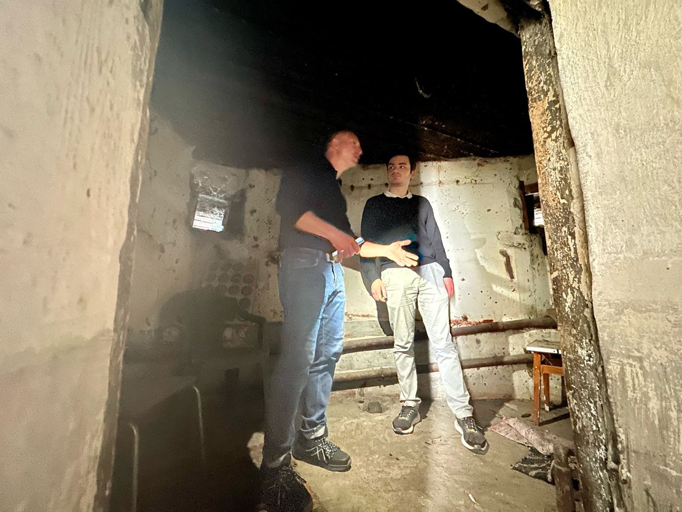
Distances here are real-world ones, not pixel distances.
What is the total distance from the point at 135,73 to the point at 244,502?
6.07ft

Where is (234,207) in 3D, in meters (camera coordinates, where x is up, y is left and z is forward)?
(0.57, 1.26, 3.30)

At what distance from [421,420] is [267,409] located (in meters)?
1.58

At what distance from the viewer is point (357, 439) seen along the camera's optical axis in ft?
6.94

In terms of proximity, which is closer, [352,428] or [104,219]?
[104,219]

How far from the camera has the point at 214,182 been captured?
3178 millimetres

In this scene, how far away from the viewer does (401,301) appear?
8.18 feet

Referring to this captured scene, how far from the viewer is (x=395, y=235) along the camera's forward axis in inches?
106

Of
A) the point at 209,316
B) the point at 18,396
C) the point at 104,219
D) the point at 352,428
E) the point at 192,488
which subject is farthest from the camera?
the point at 209,316

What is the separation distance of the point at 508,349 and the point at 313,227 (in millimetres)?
2720

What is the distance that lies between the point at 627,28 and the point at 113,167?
126cm

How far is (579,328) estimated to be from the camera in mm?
788

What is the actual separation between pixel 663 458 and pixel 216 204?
3.52m

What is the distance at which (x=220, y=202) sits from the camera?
3.22 metres

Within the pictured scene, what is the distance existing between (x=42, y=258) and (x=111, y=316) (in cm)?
24

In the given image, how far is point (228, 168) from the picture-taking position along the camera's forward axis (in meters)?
3.28

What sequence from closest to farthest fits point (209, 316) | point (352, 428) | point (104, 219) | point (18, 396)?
point (18, 396) → point (104, 219) → point (352, 428) → point (209, 316)

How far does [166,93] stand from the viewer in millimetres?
2406

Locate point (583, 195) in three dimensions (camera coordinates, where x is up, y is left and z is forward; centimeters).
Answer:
(16, -64, 74)

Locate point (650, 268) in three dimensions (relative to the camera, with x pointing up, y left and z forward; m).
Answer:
(-0.03, -0.68, 0.62)

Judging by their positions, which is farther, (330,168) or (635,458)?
(330,168)

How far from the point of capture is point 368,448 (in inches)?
78.6

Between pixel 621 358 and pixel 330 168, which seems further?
pixel 330 168
